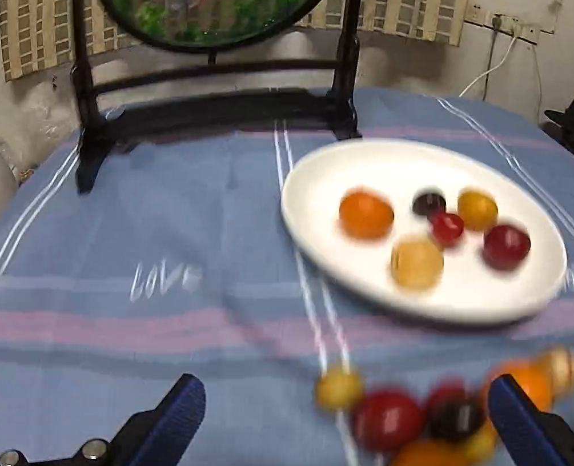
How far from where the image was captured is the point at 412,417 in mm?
140

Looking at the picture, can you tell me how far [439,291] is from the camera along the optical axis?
0.237 m

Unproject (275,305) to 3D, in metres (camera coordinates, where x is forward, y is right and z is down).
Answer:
(0.236, -0.009, 0.049)

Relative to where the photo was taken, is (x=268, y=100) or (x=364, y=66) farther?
(x=364, y=66)

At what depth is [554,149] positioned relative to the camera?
464 millimetres

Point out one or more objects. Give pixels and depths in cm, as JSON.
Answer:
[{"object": "white plate", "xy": [334, 183], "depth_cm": 33.9}, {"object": "blue striped tablecloth", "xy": [117, 314], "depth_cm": 22.8}]

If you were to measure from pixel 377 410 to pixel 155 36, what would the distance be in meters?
0.438

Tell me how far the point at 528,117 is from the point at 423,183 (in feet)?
3.815

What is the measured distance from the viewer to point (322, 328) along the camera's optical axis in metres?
0.219

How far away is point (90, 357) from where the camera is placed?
0.198 metres

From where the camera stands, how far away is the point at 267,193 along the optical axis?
0.340 meters

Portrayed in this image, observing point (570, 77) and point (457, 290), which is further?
point (570, 77)

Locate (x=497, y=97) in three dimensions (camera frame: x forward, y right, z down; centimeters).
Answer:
(106.3, 74.5, -53.2)

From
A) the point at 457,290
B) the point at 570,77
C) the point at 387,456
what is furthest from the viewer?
the point at 570,77

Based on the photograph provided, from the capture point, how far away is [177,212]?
1.049ft

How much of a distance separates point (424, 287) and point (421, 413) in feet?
0.324

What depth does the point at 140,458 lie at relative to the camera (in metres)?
0.066

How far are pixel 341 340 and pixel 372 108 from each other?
1.415 ft
